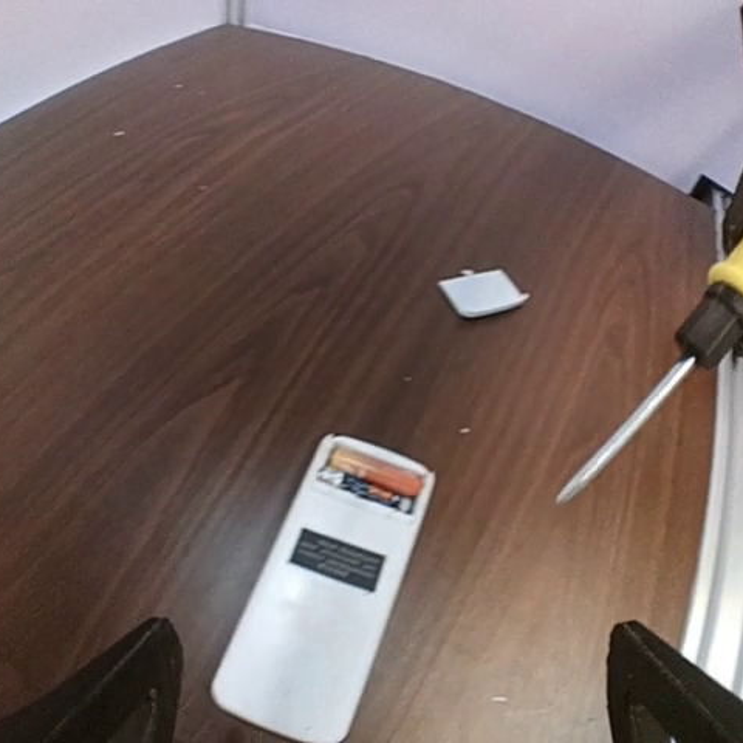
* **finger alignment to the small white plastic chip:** Right: 5.8cm, up: 0.6cm
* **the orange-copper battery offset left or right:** Left: 0.7cm
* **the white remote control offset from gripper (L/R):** Left: 2.8cm
